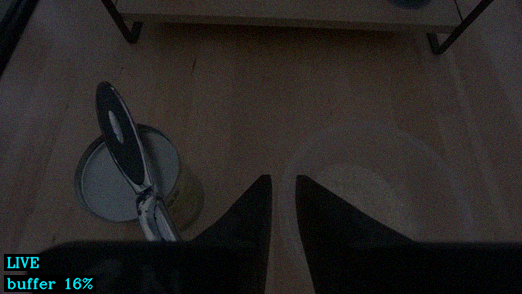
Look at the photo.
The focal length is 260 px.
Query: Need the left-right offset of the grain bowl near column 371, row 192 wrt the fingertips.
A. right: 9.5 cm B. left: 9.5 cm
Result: A
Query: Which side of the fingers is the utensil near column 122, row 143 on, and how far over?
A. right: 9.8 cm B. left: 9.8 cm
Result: B
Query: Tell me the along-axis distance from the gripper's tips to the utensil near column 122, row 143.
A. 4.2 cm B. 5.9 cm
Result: B
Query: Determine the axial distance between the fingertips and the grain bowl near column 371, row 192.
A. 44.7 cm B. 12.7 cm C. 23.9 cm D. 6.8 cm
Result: B
